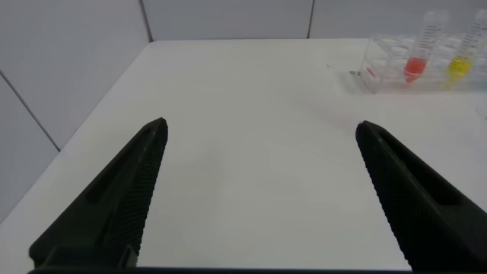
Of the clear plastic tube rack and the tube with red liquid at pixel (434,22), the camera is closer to the tube with red liquid.
